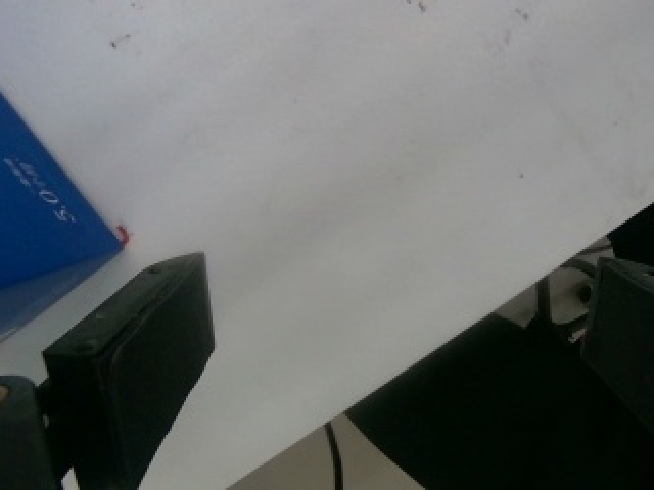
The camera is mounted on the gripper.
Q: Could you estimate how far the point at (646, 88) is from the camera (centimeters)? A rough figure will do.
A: 22cm.
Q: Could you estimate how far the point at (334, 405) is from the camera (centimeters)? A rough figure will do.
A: 24cm.
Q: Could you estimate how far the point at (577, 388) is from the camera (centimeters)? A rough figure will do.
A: 34cm.
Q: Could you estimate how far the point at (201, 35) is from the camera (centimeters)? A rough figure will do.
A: 22cm.
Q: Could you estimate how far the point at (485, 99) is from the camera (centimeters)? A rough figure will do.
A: 22cm.
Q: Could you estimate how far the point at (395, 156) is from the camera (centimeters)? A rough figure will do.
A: 22cm.
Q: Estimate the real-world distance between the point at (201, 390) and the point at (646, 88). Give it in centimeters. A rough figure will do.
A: 28cm.
